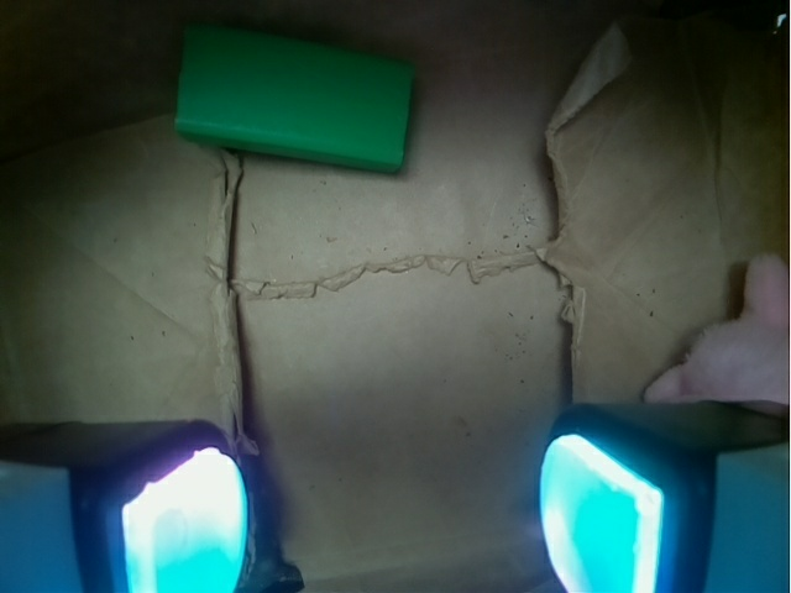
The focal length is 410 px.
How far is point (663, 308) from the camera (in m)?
0.127
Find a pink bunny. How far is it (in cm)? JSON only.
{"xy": [739, 358], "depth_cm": 10.5}
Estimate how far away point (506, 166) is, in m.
0.132
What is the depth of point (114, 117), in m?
0.134
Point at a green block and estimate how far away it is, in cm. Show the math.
Position in the image: (296, 98)
Opposite edges: (178, 80), (409, 117)
Apparent size = sqrt((409 - 178)^2 + (117 - 80)^2) = 234 px
Physical size: about 6.7 cm
Distance from the camera = focal length * physical size / apparent size = 410 * 6.7 / 234 = 11.7 cm
